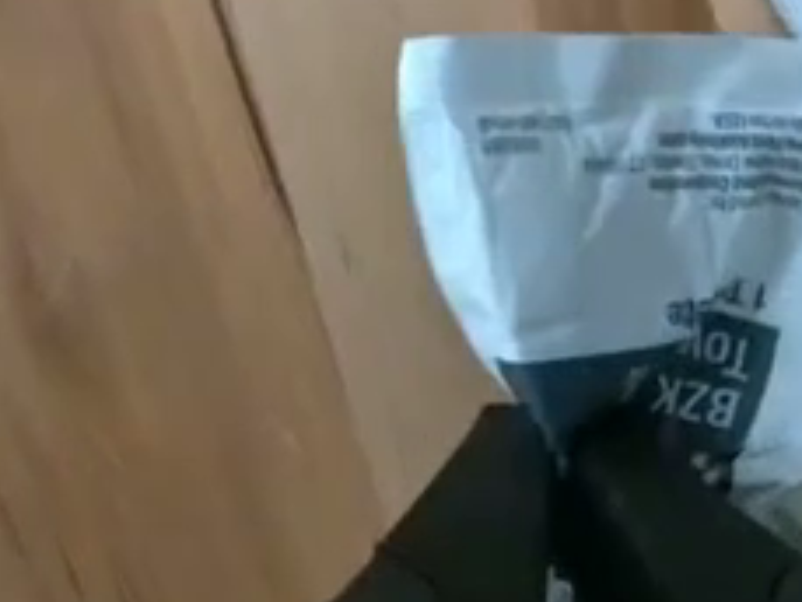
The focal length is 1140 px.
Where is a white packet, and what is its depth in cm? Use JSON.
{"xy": [667, 183], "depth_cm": 9.8}
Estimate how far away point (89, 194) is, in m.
0.104
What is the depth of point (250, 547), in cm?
10.7
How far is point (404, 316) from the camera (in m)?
0.106
